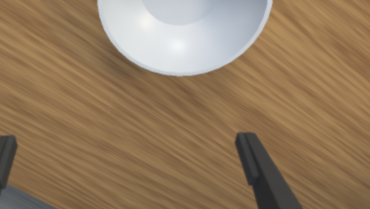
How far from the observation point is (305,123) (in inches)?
13.33

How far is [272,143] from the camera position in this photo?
353mm

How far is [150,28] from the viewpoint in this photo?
258 mm

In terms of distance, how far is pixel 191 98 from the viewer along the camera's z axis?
314 millimetres

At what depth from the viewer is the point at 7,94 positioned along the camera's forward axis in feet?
0.981

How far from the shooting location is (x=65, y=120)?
322mm
